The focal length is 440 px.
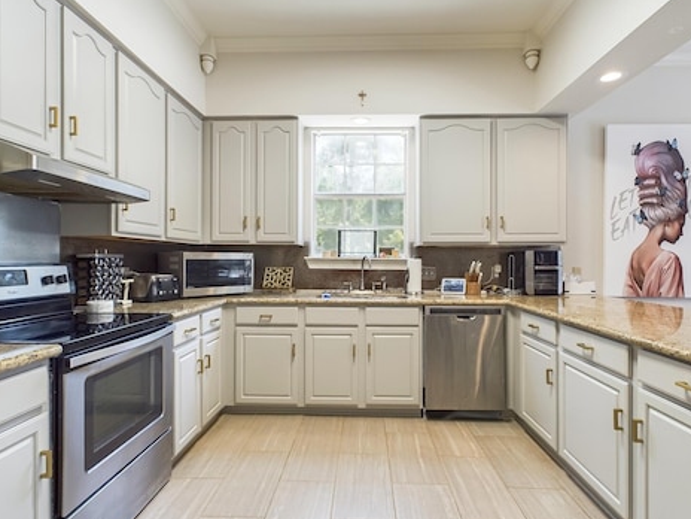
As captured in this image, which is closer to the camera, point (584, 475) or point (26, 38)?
point (26, 38)

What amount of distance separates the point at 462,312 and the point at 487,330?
0.21 metres

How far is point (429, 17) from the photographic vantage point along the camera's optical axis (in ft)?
9.95

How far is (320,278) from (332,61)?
1.75 metres

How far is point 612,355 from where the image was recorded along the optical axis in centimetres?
184

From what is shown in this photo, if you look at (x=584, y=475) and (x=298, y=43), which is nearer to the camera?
(x=584, y=475)

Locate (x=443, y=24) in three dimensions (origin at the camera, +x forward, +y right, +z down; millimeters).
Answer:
(3132, 711, -1715)

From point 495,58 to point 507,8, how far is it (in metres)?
0.42

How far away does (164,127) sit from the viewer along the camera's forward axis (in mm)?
2854

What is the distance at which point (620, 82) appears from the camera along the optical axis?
8.81 ft

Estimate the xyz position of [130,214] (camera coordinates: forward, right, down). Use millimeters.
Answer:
(2440, -1194, -256)

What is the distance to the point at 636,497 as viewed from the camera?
169 centimetres

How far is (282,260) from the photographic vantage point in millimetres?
3790

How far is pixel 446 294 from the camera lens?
11.2 feet

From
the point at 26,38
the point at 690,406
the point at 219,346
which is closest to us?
the point at 690,406

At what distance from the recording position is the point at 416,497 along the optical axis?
2134mm

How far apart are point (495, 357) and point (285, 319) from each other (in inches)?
59.2

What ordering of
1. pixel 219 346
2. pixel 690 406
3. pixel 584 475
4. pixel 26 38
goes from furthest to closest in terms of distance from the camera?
pixel 219 346, pixel 584 475, pixel 26 38, pixel 690 406

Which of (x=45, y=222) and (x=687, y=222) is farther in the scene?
(x=687, y=222)

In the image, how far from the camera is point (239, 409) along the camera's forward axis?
3232mm

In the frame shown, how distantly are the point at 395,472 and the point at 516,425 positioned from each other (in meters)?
1.10

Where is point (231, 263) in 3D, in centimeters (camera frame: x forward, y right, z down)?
(335, -87, 2)

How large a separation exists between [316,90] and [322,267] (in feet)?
4.72
